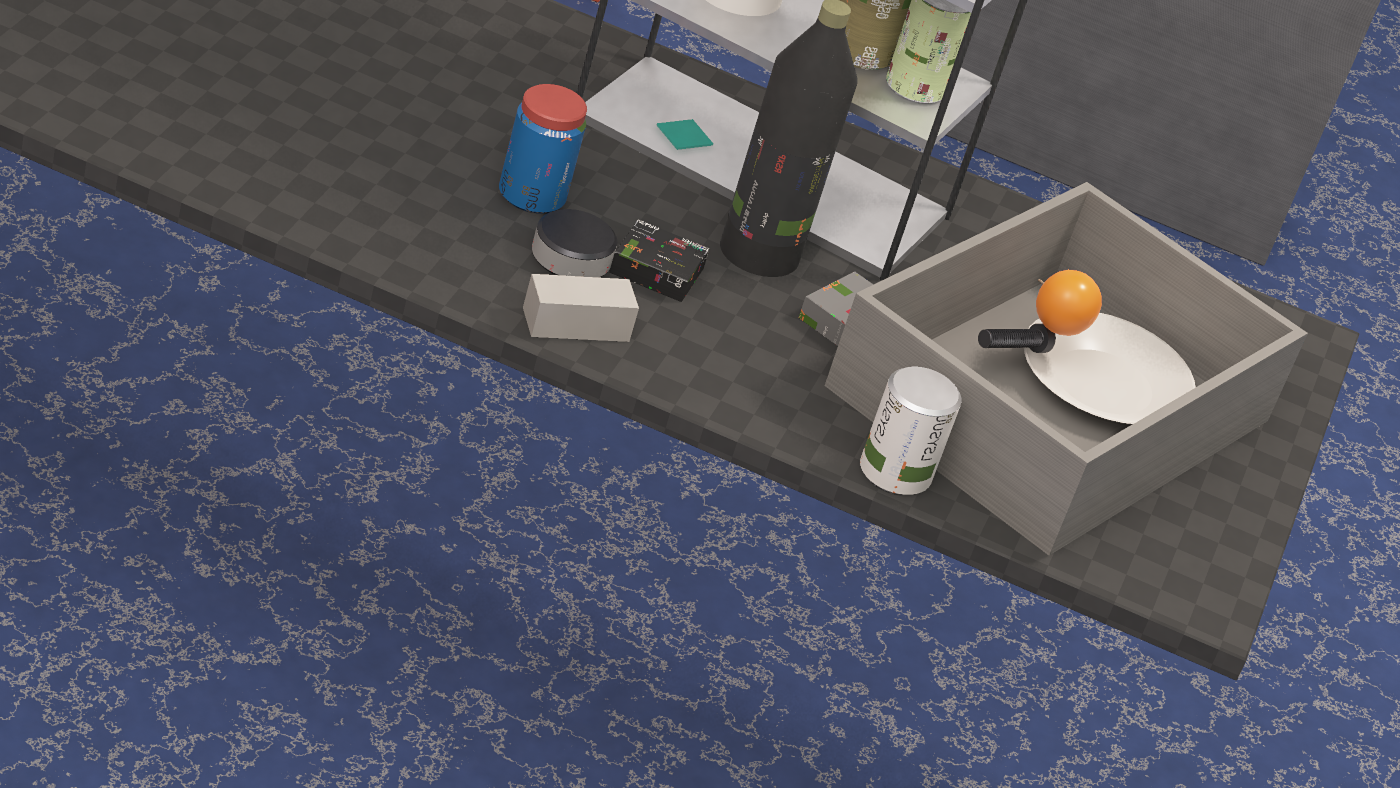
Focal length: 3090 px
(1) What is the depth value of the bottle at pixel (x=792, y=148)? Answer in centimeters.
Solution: about 318 cm
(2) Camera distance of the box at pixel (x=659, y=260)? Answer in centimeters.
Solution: about 320 cm
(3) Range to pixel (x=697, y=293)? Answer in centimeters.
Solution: about 322 cm
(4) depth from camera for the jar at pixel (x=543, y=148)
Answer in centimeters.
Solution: about 321 cm
